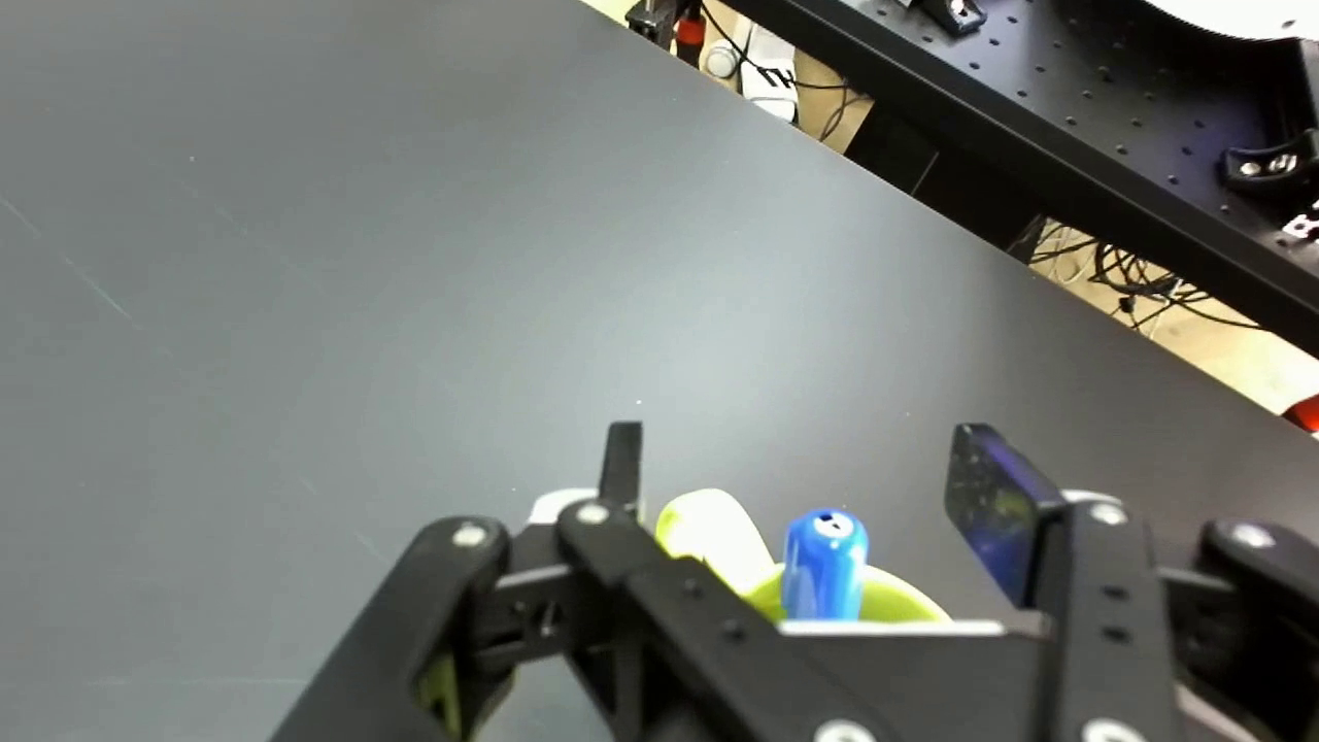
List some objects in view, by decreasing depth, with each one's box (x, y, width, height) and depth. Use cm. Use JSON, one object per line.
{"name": "red object", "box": [675, 13, 31, 54], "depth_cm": 56.3}
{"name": "black perforated metal board", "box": [732, 0, 587, 352], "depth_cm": 42.1}

